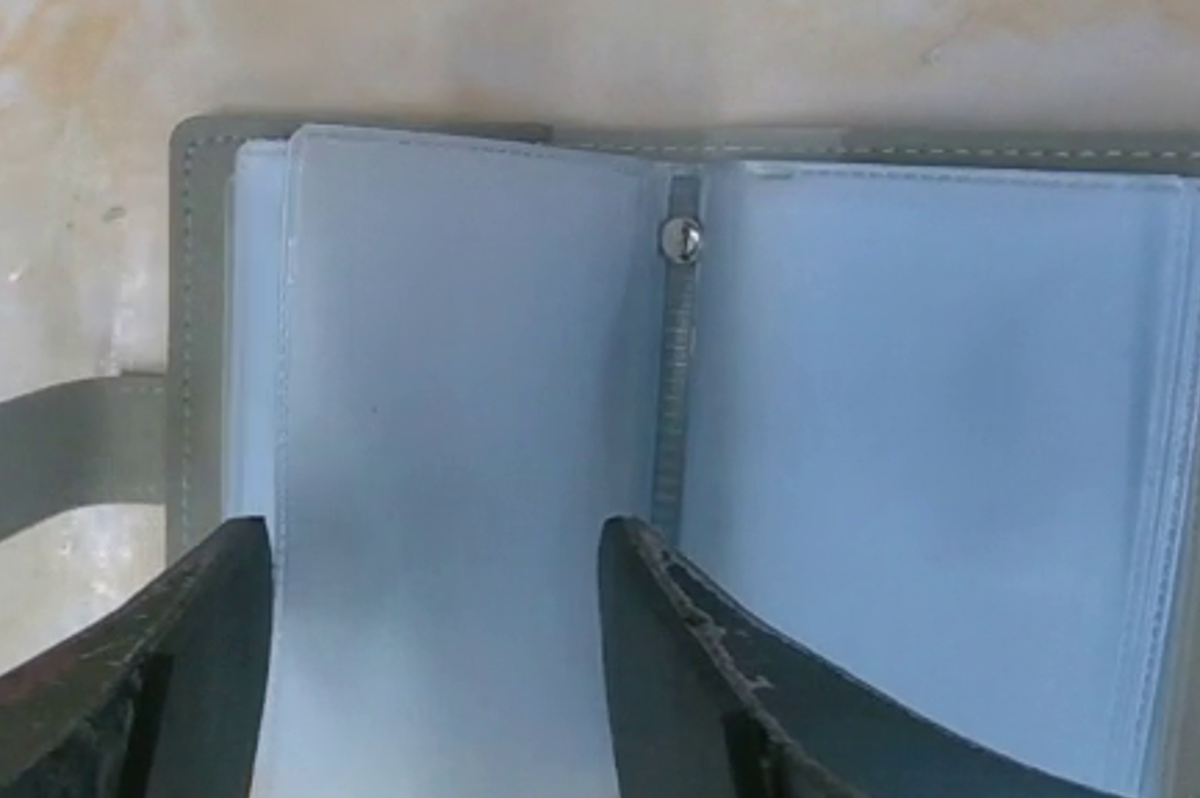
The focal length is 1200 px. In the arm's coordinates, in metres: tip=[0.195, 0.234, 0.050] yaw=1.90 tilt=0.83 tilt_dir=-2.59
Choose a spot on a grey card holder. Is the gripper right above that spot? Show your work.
Grey card holder: pixel (927, 361)
Going straight down, the gripper lands at: (436, 540)
Offset right in the picture ≈ 0.060 m
Offset up in the picture ≈ 0.023 m
Picture right, in the arm's axes = (cos(yaw), sin(yaw)) = (cos(1.90), sin(1.90)) = (-0.323, 0.946)
Picture up, in the arm's axes = (-sin(yaw), cos(yaw)) = (-0.946, -0.323)
Move = offset right × picture right + offset up × picture up = 0.060 × (-0.323, 0.946) + 0.023 × (-0.946, -0.323) = (-0.041, 0.049) m
Target = tip + move = (0.195, 0.234) + (-0.041, 0.049) = (0.154, 0.283) m
Length of the move = √((-0.041)² + 0.049²) = 0.064 m
Lined up (within 0.02 m)? 0.064 ≥ 0.02, so no
